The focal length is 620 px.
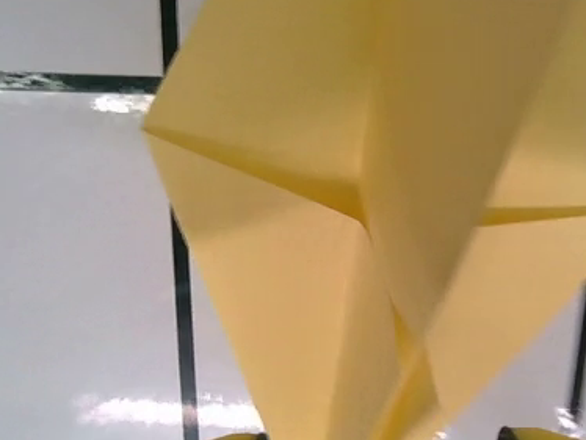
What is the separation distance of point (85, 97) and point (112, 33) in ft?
0.051

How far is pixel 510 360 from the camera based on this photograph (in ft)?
0.487

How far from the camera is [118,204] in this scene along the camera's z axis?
0.491 feet

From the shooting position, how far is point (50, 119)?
0.479 feet

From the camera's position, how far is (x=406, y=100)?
0.128 m

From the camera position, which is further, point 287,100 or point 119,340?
point 119,340

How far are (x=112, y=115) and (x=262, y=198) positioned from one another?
38 mm

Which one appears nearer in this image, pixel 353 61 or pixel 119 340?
pixel 353 61

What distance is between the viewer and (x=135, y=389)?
0.162m

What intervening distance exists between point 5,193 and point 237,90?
6.0 centimetres

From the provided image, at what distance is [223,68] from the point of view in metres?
0.137

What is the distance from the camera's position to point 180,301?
155 millimetres

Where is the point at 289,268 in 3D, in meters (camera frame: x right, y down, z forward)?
(-0.001, 0.011, 0.145)

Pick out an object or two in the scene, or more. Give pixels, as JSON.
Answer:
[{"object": "paper plane", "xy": [417, 132]}]

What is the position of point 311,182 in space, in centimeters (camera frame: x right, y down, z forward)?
(0.4, -0.8, 14.1)

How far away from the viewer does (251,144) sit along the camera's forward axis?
0.459ft

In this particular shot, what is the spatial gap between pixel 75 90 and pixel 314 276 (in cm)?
6.7
